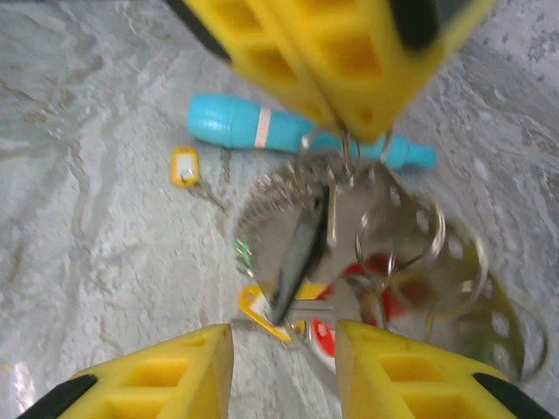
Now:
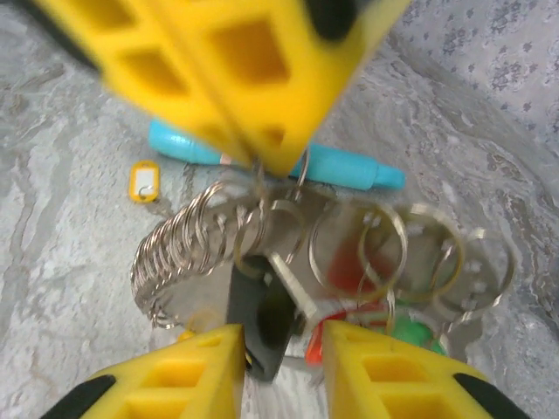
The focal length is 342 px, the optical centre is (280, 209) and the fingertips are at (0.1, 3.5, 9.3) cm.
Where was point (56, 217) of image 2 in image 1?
[108, 201]
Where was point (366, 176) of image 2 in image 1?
[397, 156]
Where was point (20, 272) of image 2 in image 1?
[82, 251]
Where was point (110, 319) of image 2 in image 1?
[163, 292]
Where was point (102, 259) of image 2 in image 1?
[152, 239]
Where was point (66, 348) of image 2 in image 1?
[128, 318]
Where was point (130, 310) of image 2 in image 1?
[181, 284]
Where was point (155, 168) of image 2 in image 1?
[194, 154]
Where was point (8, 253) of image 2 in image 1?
[70, 234]
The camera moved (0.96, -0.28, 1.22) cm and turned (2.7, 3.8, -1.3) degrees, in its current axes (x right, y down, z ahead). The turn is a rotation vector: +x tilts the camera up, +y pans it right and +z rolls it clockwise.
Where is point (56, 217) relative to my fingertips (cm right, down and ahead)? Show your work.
Same point in image 1: (108, 201)
Lens distortion: small
With the camera's turn undone = (108, 201) rotated by (-2.7, -3.8, 1.3) degrees = (79, 213)
Parallax in x = 79 − 56 = 23 px
Pixels from centre = 79 − 280 = -201 px
Depth = (focal length × move right − pixels from centre × move ahead) / parallax = (342 × 0.96 − (-201) × 1.22) / 23 = (328.32 − (-245.22)) / 23 = 573.54 / 23 = 24.9 cm
Right of the camera ≈ -16.5 cm
Down from the camera ≈ 0.6 cm
From the fingertips = (right, down, depth) − fingertips = (-16.5, 0.6, 24.9) − (0.1, 3.5, 9.3) = (-16.6, -2.9, 15.6) cm
Would the fingertips close on that exact spot? no
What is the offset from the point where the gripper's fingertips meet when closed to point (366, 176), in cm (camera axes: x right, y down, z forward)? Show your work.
Same point in image 1: (397, 156)
Lens distortion: small
With the camera's turn undone = (397, 156) rotated by (-2.7, -3.8, 1.3) degrees = (373, 176)
Parallax in x = 373 − 366 = 7 px, too small to triangulate
Depth by eye ≈ 31.0 cm
Right of the camera = (x − centre x) × depth / focal length = (366 − 280) × 31.0 / 342 = 7.8 cm
Down from the camera = (y − centre y) × depth / focal length = (176 − 209) × 31.0 / 342 = -3.0 cm
From the fingertips = (right, down, depth) − fingertips = (7.8, -3.0, 31.0) − (0.1, 3.5, 9.3) = (7.7, -6.5, 21.7) cm
Would the fingertips close on that exact spot? no
